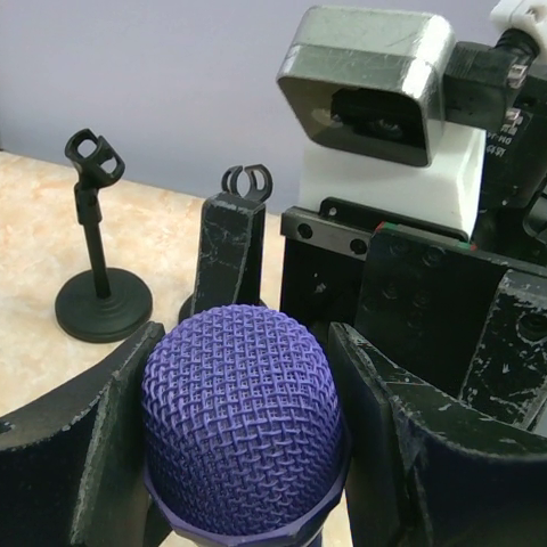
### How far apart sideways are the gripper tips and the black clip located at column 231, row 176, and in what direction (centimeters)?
left by 1.6 centimeters

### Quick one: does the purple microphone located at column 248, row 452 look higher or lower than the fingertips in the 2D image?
lower

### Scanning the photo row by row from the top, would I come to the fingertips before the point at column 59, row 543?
yes

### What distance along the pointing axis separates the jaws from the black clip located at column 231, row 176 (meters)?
0.287 meters

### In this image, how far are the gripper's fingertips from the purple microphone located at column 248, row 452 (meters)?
0.060 meters

